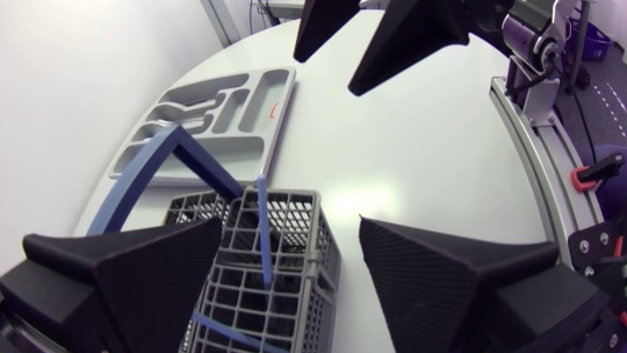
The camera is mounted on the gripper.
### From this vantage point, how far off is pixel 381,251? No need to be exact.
approx. 9 cm

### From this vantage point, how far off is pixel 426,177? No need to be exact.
approx. 31 cm

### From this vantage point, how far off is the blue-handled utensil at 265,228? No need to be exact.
approx. 17 cm

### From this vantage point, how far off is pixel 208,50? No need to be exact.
approx. 101 cm

